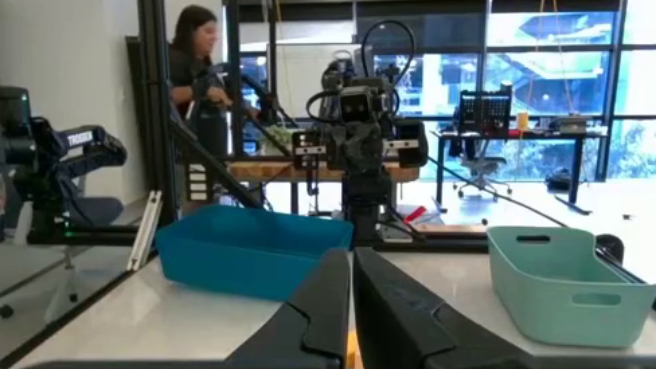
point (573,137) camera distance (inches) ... 147.9
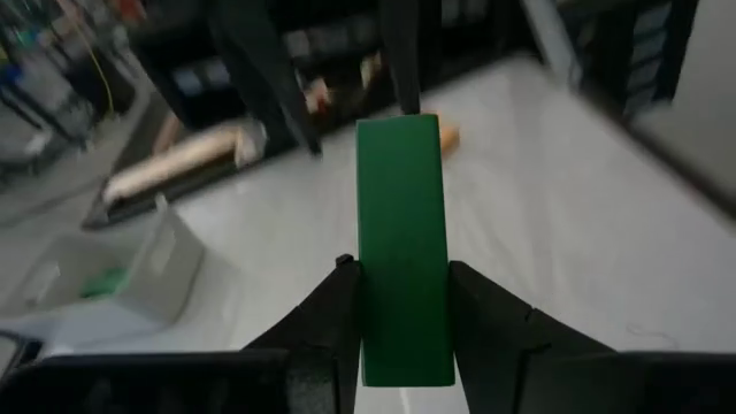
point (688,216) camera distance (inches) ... 11.2
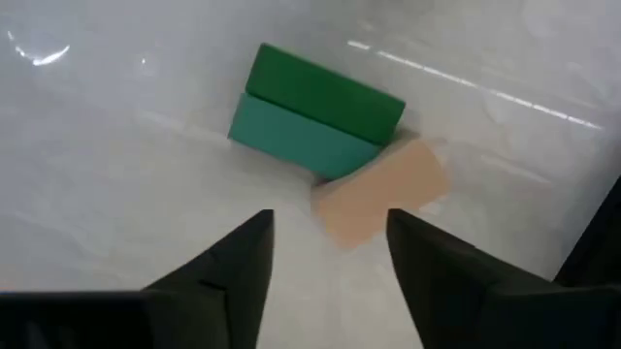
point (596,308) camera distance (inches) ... 1.6
